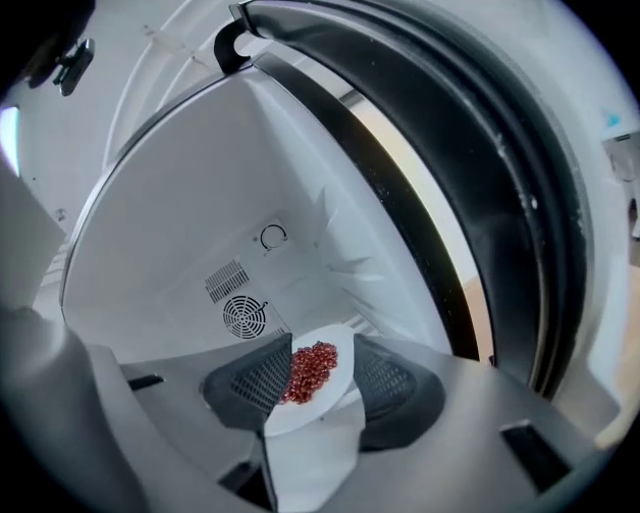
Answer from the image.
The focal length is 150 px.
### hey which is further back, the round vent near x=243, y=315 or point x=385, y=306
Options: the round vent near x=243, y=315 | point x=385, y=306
the round vent near x=243, y=315

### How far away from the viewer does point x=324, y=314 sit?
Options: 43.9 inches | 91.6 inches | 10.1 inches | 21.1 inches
10.1 inches

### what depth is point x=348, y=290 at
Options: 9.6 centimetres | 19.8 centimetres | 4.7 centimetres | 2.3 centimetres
19.8 centimetres

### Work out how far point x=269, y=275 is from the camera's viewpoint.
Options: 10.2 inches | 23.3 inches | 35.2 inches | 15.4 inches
10.2 inches

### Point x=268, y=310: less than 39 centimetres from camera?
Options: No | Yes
Yes

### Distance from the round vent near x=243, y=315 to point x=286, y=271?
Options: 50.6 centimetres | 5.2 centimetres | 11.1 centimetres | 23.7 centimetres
11.1 centimetres

